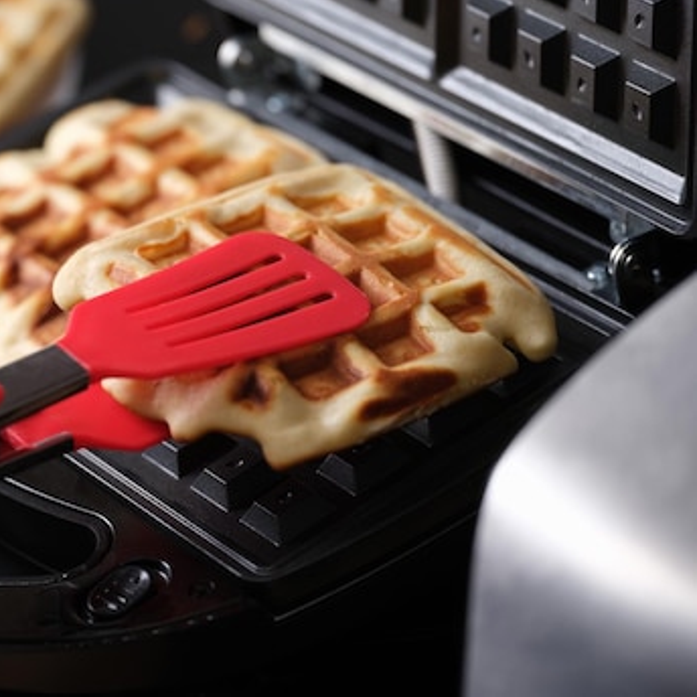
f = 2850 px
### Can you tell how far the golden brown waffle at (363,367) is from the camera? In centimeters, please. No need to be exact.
Estimated at 69 cm.

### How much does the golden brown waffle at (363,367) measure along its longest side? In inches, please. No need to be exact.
Around 5 in, longest side.

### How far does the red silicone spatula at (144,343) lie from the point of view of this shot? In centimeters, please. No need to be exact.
Approximately 67 cm.

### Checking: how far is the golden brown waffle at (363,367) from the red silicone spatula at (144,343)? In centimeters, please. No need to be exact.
roughly 6 cm

